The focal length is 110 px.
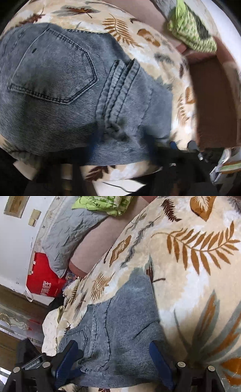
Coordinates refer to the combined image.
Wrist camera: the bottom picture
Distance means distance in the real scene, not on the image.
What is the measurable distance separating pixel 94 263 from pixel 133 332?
645 millimetres

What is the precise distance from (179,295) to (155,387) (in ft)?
0.43

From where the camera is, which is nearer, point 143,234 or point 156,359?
point 156,359

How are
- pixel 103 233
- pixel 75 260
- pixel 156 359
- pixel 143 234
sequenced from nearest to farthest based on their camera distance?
pixel 156 359, pixel 143 234, pixel 103 233, pixel 75 260

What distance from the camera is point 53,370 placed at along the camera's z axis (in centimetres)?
5.7

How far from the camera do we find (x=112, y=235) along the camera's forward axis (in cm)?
59.7

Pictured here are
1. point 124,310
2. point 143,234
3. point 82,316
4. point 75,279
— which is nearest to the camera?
point 124,310

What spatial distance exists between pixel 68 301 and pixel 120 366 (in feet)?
2.02

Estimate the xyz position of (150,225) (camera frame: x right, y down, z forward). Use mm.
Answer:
(100, -229, 321)

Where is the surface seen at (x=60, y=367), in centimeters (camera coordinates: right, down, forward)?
(-4.4, 5.3, 6.2)

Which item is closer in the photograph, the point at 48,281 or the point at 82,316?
the point at 82,316

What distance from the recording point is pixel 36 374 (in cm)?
4.8

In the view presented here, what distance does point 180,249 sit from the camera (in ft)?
0.57

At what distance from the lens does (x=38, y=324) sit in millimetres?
1125

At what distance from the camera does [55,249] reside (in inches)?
26.04

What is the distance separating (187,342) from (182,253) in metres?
0.14

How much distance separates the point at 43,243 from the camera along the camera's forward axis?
0.76 metres

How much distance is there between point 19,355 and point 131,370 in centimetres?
20.0

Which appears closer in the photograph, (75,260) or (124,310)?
(124,310)

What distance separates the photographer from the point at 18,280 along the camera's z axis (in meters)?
1.05

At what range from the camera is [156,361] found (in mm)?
87

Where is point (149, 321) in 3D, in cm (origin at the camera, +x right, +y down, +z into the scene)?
(4.2, 3.9, 15.6)

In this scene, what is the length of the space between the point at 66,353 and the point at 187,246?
23.7 centimetres
